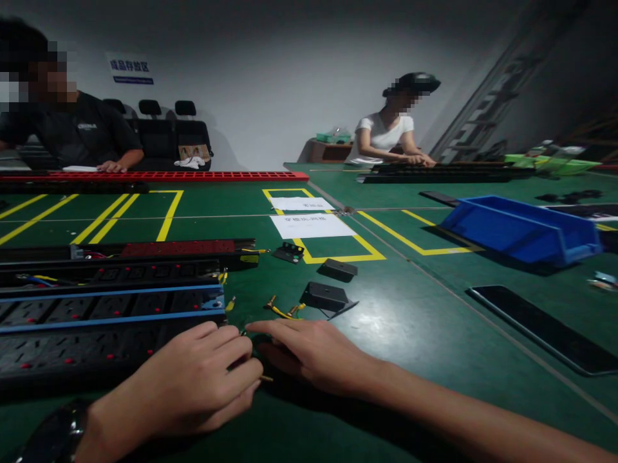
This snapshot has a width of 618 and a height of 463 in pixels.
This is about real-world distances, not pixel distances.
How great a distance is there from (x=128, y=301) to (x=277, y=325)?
0.22 metres

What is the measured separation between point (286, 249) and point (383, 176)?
2.793 ft

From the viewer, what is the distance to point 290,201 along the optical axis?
74.8cm

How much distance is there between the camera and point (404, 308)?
420 mm

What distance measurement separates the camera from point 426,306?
1.428ft

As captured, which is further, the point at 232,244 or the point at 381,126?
the point at 381,126

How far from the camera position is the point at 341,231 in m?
0.61

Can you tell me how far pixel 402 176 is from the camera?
1169 millimetres

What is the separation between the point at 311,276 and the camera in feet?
1.39

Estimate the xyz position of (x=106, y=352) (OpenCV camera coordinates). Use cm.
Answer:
(-22.4, 18.5, 17.0)

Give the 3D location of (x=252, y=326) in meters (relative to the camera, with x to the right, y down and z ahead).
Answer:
(-0.073, 0.165, 0.252)

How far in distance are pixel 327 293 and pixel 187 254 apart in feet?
0.88

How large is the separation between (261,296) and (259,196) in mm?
528

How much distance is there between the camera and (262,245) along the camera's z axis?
475mm

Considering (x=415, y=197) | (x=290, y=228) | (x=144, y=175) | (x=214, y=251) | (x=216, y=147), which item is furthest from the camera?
(x=216, y=147)

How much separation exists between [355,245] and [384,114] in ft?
4.71

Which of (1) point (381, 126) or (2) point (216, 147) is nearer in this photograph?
(1) point (381, 126)

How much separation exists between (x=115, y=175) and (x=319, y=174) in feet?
3.23

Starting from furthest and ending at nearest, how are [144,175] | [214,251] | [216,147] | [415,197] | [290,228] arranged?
[216,147], [415,197], [144,175], [290,228], [214,251]

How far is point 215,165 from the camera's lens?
2470 mm

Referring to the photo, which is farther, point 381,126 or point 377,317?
point 381,126

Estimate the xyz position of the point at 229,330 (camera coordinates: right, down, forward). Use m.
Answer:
(-0.086, 0.146, 0.205)

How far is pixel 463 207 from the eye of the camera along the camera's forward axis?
720mm
